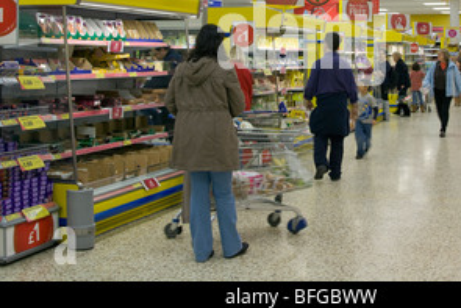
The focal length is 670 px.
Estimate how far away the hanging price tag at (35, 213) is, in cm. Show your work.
Edges: (23, 216), (47, 209)
Physical size: about 18.0 cm
Apparent size = sqrt((47 - 23)^2 + (216 - 209)^2) = 25 px
Distance = focal length * physical size / apparent size = 670 * 18.0 / 25 = 482.4 cm
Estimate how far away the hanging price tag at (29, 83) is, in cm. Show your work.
Edges: (18, 82), (43, 82)
Physical size: about 17.2 cm
Apparent size = 43 - 18 = 25 px
Distance = focal length * physical size / apparent size = 670 * 17.2 / 25 = 461.0 cm
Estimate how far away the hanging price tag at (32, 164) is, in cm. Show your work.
Edges: (18, 165), (43, 160)
Physical size: about 17.7 cm
Apparent size = sqrt((43 - 18)^2 + (165 - 160)^2) = 25 px
Distance = focal length * physical size / apparent size = 670 * 17.7 / 25 = 474.4 cm
